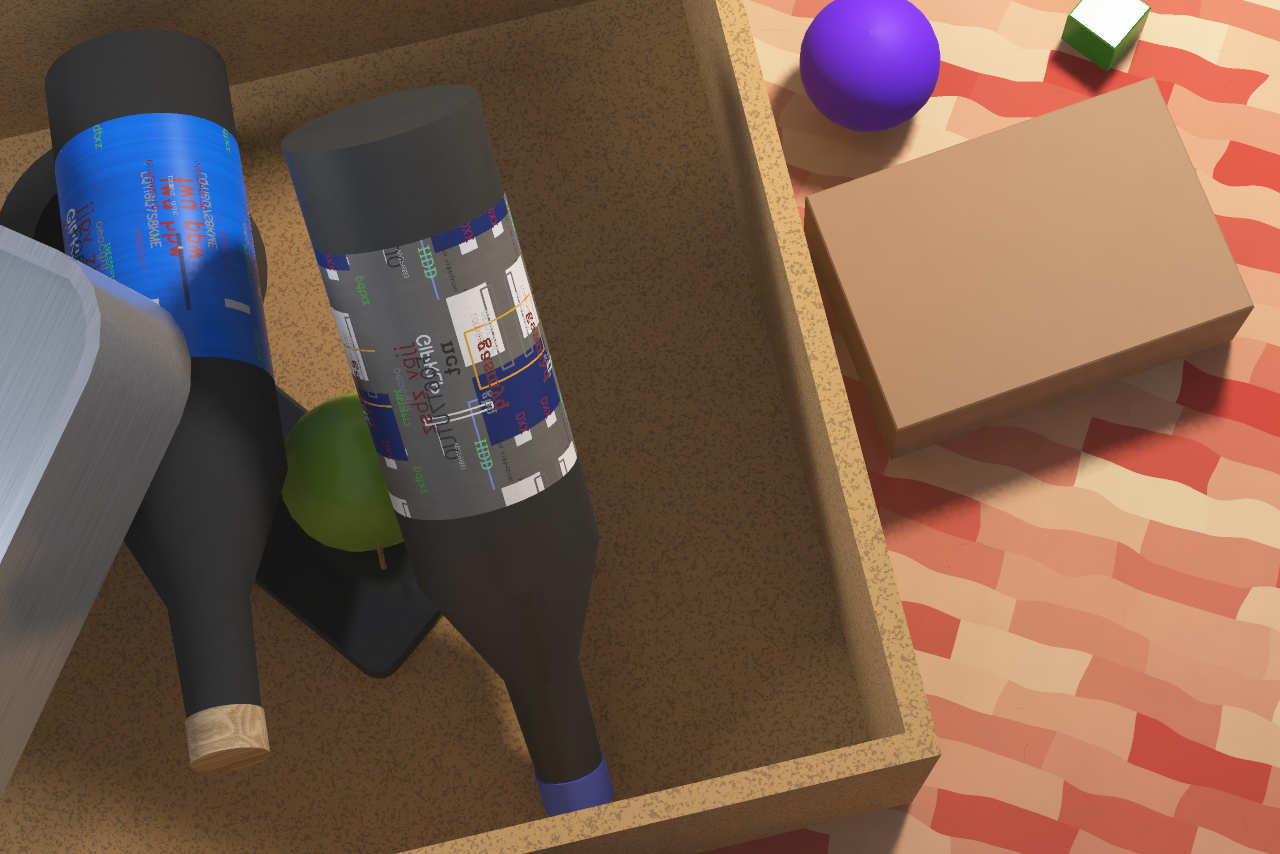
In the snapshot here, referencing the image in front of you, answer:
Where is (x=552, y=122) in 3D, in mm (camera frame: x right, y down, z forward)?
(-40, -139, 1093)

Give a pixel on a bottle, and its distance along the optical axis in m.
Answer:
[200,267], 0.945 m

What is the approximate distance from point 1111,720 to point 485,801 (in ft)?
0.88

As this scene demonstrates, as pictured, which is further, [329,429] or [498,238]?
[329,429]

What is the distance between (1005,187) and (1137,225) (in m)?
0.06

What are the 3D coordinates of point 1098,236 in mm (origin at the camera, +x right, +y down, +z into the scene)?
(195, -81, 1017)

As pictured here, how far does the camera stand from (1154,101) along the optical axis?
1.03 metres

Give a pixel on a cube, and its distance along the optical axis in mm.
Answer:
[1105, 28], 1066 mm

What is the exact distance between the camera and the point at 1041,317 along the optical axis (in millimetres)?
1009

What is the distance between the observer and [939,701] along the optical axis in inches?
40.18

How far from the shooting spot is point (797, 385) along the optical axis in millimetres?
964

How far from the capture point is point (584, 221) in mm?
1080

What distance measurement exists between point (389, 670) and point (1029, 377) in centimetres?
29.9

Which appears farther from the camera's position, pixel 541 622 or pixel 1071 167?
pixel 1071 167

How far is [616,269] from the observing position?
1073 millimetres

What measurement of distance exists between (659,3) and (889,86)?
130 mm

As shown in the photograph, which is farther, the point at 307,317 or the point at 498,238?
the point at 307,317

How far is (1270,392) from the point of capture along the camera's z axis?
1.05m

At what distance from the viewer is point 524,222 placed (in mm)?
1081
